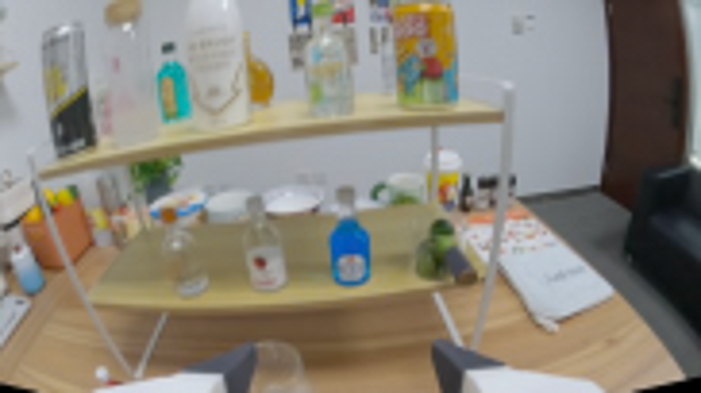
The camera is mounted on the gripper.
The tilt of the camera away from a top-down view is 66°.
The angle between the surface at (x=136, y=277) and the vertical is 89°.
